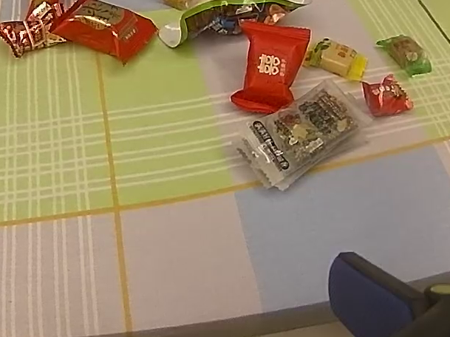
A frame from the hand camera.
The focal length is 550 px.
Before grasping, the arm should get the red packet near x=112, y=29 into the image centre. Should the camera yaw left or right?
Left.
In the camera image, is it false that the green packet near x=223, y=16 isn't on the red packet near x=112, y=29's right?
Yes.
